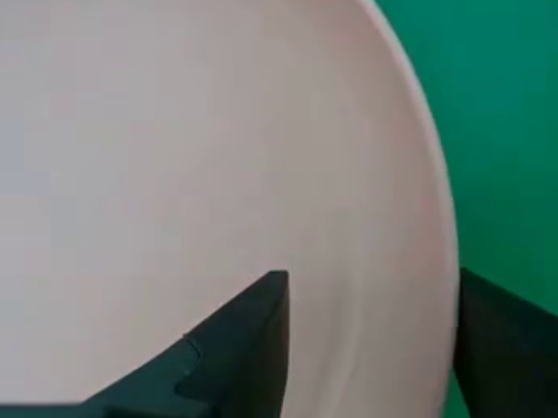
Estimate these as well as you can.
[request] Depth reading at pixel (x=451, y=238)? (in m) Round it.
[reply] 0.10 m.
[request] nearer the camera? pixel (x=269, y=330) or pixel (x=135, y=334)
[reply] Pixel (x=269, y=330).
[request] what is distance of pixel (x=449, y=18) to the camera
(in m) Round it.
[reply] 0.13 m.
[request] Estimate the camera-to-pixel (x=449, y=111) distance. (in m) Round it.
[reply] 0.13 m.
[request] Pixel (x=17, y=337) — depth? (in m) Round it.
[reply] 0.15 m.
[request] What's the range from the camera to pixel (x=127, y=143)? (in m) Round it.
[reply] 0.14 m.
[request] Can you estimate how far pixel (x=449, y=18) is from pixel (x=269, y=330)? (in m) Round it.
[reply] 0.10 m.
